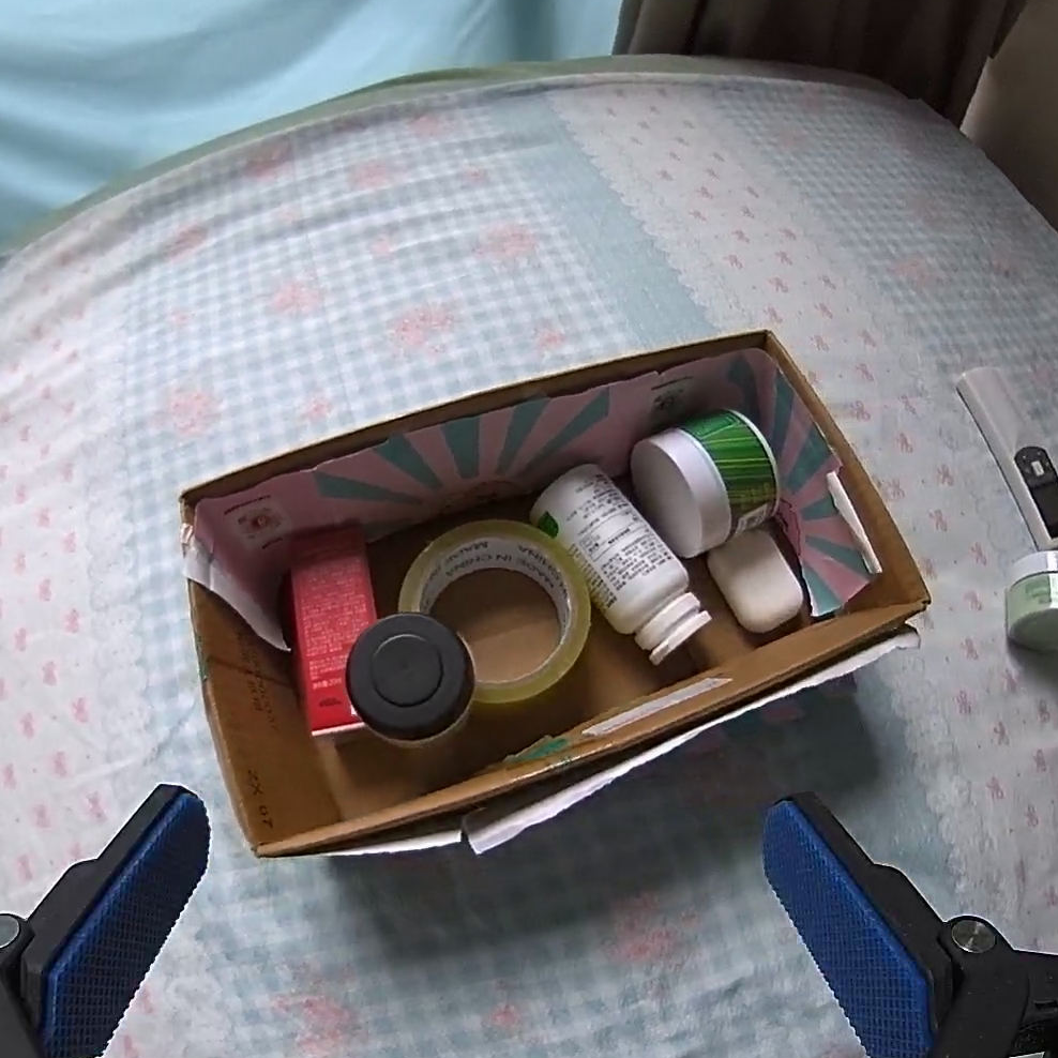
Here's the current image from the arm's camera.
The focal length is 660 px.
Which way the cardboard box at (864, 637) moves to reach the small green jar at (1052, 600), left or right in the image: right.
In this photo, the way the cardboard box at (864, 637) must go, left or right, to reach the black-lidded jar at (406, 677) is left.
Relative to the green-labelled tub at (714, 477), the white remote is on the right in the image.
Sliding the white remote over to the black-lidded jar at (406, 677) would move it in the image in this vertical direction: down.
direction to move the red carton at (331, 621) to reach the white remote, left or right: right
To reach the black-lidded jar at (406, 677), the small white case at (754, 589) would have to move horizontally in the image, toward the left.
